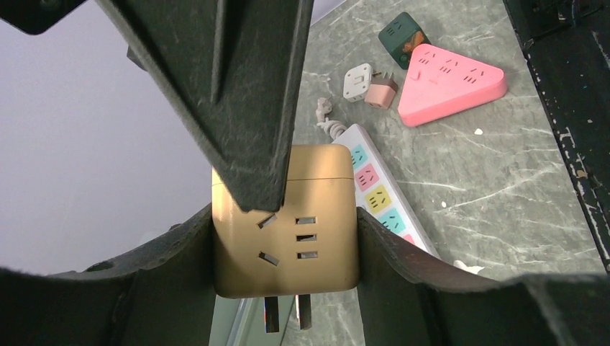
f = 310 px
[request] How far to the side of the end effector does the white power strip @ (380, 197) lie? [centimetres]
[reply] Right 11.3 cm
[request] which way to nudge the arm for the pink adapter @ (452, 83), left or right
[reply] Right
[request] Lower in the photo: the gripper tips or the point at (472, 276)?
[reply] The point at (472, 276)
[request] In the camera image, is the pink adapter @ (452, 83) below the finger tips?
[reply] No
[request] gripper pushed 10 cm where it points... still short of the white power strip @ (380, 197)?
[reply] Yes
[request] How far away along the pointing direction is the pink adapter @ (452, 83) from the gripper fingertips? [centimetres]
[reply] 28.2 cm
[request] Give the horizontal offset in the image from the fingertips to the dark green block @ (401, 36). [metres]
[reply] Right 0.152 m
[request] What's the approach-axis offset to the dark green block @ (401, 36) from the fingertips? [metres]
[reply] 0.390 m
